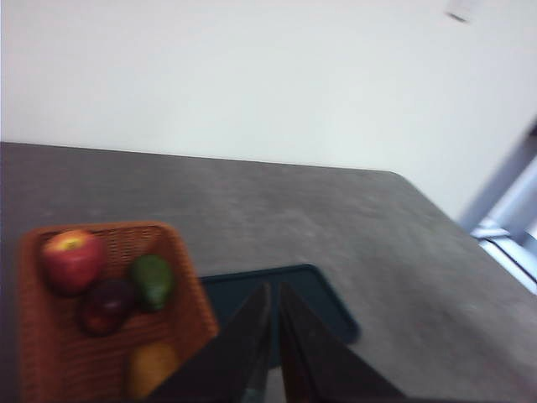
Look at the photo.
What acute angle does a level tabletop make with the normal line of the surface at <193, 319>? 23°
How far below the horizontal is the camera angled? 31°
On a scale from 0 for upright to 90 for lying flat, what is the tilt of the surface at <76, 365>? 89°
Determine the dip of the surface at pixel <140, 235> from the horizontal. 74°
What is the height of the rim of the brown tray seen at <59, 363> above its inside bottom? 54 millimetres
